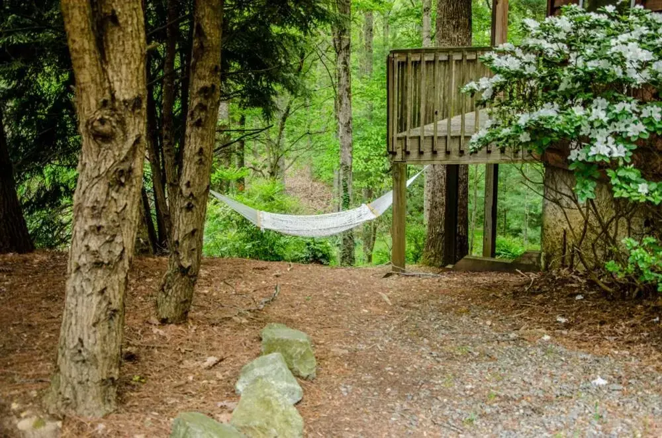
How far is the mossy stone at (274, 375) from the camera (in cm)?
286.9
